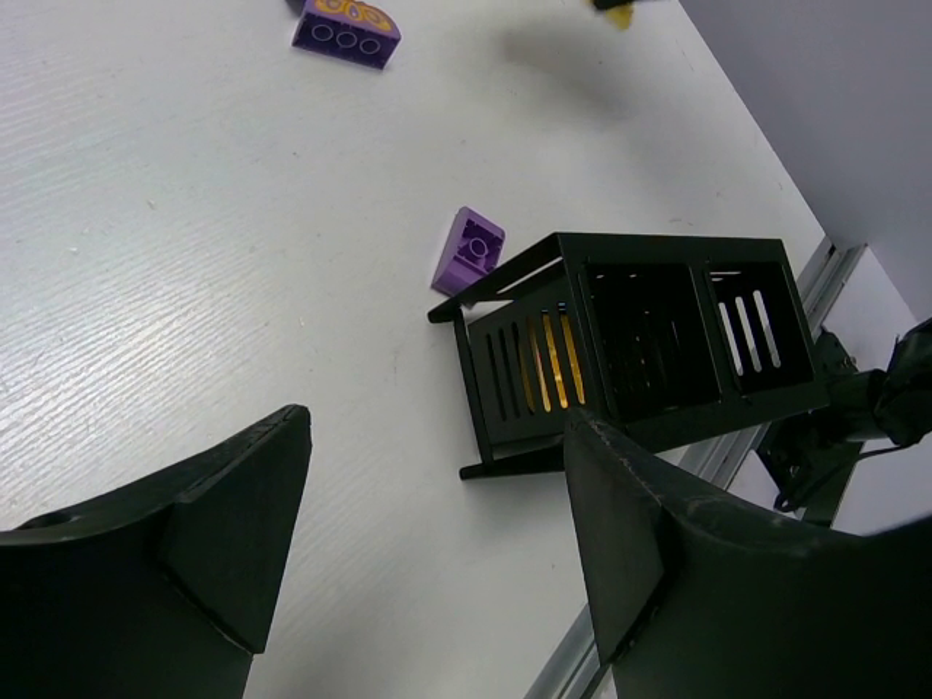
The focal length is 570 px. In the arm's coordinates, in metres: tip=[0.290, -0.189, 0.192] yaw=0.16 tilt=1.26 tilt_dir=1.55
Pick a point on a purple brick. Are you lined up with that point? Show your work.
Purple brick: pixel (351, 29)
Going straight down, the gripper lands at: (275, 483)
Offset right in the picture ≈ 0.009 m
Offset up in the picture ≈ 0.280 m
Picture right, in the arm's axes = (cos(yaw), sin(yaw)) = (cos(0.16), sin(0.16)) = (0.987, 0.159)
Picture up, in the arm's axes = (-sin(yaw), cos(yaw)) = (-0.159, 0.987)
Move = offset right × picture right + offset up × picture up = 0.009 × (0.987, 0.159) + 0.280 × (-0.159, 0.987) = (-0.036, 0.278) m
Target = tip + move = (0.290, -0.189) + (-0.036, 0.278) = (0.254, 0.089) m
Distance to move = √((-0.036)² + 0.278²) = 0.280 m
Lined up (within 0.02 m)? 0.280 ≥ 0.02, so no
